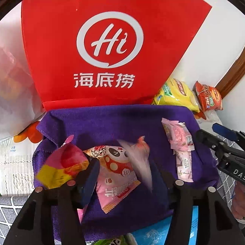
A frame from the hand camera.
Find the depth of the red-and-yellow pouch at (63,166). (in centimeters)

10.7

Is the point at (186,119) farther from the camera than the panda packet at (116,169), or is it the other way around?

point at (186,119)

So which is further, the point at (126,130) or the point at (84,48)?

point at (126,130)

Give me the depth of the point at (210,131). (in centimeters)

30.1

